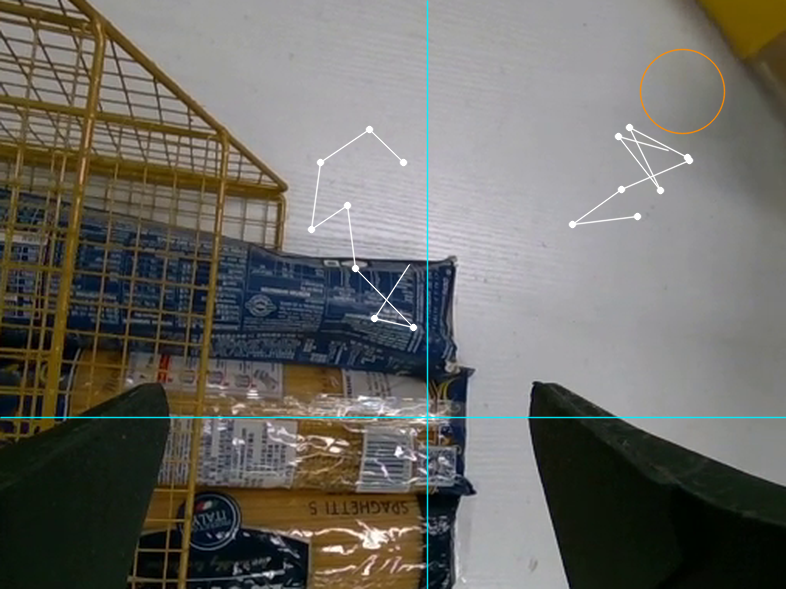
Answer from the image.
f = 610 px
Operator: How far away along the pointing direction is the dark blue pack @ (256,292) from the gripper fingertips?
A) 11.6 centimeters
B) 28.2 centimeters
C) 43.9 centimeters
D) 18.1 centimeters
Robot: A) 11.6 centimeters
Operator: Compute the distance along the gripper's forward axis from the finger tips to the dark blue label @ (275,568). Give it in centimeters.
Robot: 1.8 centimeters
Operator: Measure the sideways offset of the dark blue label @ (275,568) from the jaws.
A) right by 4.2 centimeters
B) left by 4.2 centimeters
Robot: B) left by 4.2 centimeters
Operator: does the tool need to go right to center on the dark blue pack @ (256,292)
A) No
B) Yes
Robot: A) No
